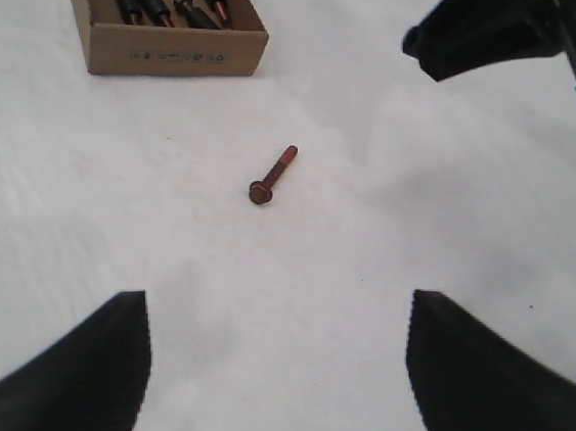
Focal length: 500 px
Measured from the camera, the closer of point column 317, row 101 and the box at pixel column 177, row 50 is the box at pixel column 177, row 50.
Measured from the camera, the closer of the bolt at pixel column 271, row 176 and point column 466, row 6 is point column 466, row 6.
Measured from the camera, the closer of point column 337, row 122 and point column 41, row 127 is point column 41, row 127.
